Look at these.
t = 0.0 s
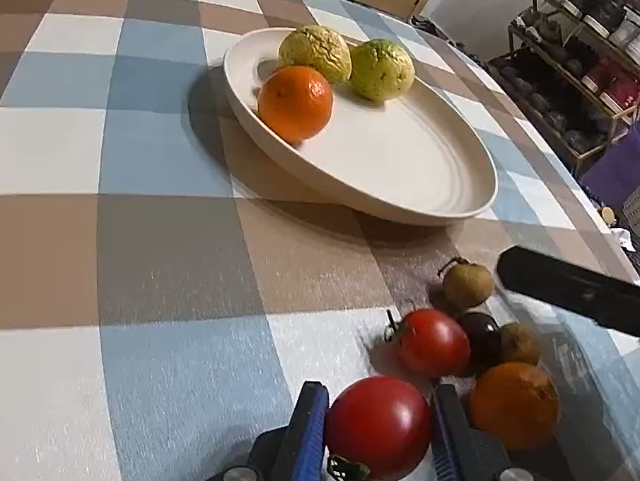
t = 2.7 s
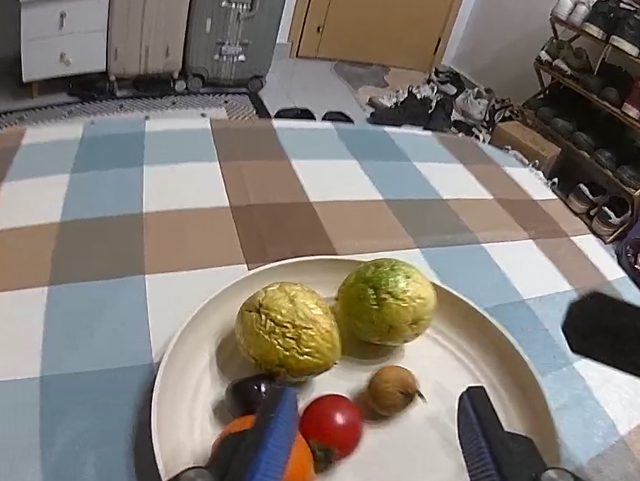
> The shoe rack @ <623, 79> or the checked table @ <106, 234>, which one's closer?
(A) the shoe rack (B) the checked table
(B)
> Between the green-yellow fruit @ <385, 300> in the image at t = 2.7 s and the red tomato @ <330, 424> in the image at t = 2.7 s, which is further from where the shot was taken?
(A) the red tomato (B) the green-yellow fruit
(B)
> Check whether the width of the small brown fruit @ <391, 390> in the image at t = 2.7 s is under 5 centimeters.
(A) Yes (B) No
(A)
